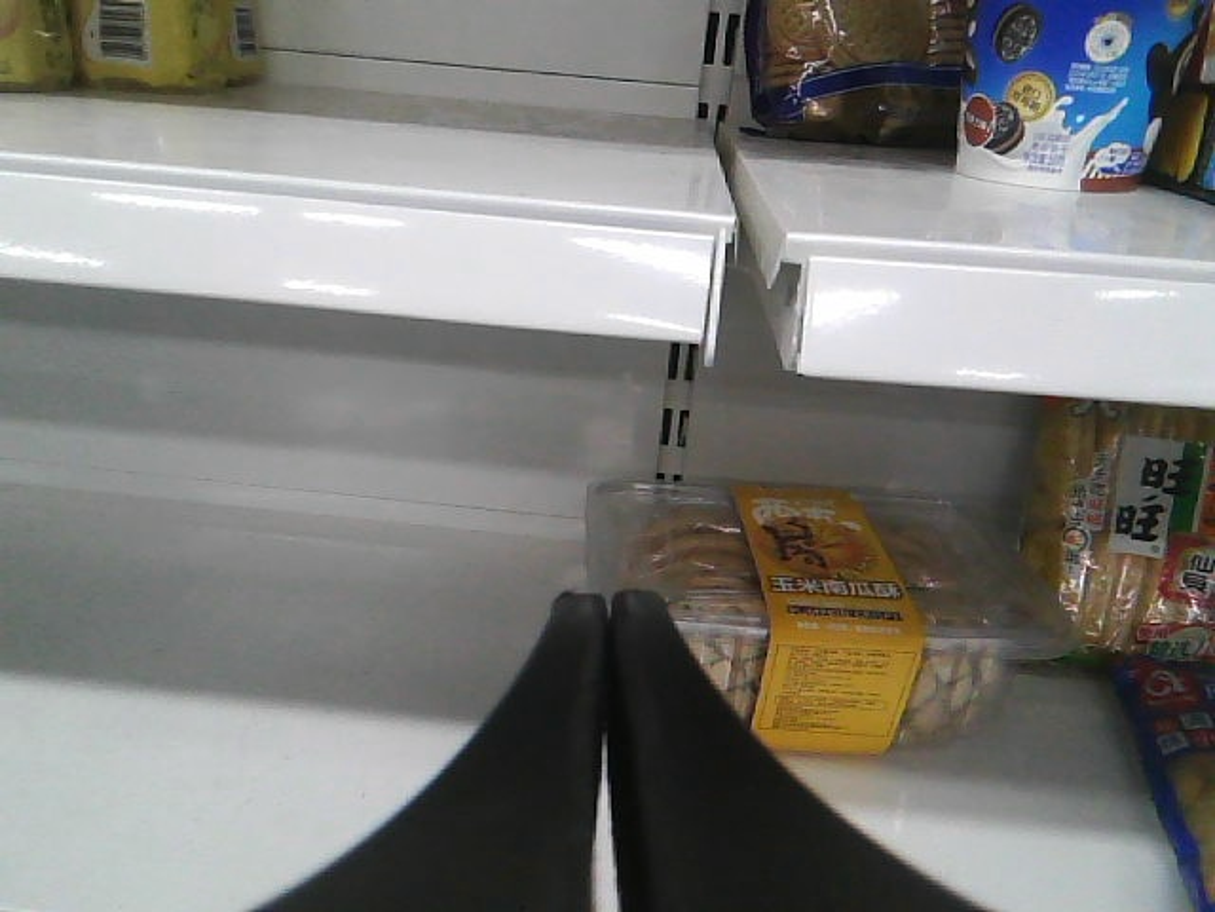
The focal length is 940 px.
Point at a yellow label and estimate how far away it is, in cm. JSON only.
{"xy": [845, 645], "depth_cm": 44.2}
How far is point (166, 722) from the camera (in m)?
0.487
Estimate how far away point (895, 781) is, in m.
0.479
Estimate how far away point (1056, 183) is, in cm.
34.3
